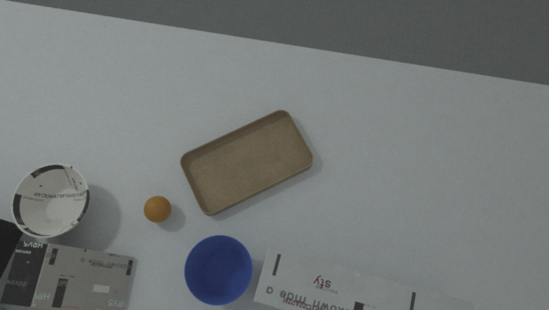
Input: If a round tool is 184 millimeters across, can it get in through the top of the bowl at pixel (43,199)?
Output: no
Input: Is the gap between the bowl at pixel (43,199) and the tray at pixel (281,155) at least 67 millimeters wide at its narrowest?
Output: yes
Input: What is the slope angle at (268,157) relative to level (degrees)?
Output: 0 deg
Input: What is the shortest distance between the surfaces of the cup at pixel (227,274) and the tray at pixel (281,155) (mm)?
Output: 50 millimeters
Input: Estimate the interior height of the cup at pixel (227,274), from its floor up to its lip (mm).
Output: 61 millimeters
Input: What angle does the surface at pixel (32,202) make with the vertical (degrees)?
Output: 32 deg
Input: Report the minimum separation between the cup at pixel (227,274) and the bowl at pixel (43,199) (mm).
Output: 166 millimeters
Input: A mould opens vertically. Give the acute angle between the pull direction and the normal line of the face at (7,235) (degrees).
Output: 90 deg
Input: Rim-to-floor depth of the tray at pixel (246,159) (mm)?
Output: 15 millimeters
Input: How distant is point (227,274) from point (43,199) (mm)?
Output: 303 millimeters
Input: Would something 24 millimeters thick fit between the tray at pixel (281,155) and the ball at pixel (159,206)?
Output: yes
